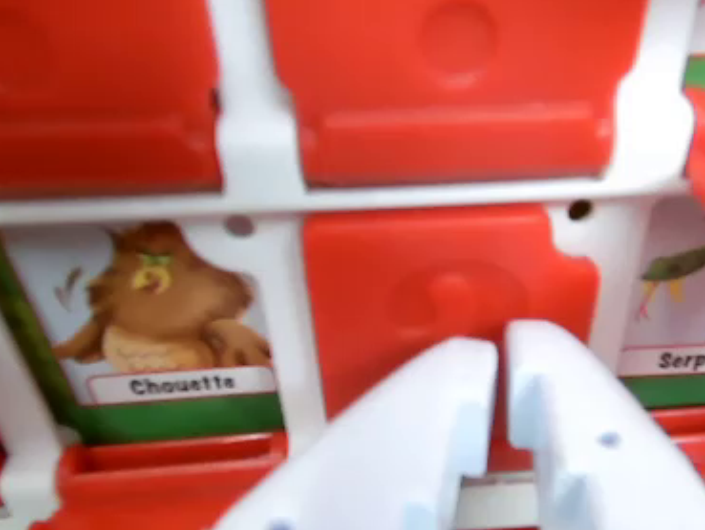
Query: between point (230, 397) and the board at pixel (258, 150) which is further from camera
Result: point (230, 397)
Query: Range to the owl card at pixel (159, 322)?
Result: 3.0 inches
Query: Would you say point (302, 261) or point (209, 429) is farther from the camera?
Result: point (209, 429)
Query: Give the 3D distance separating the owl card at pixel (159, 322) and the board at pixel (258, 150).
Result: 1.2 inches
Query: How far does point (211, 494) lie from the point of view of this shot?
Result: 3.1 inches
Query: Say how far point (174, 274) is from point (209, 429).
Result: 1.0 inches
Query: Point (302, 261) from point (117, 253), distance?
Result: 0.8 inches
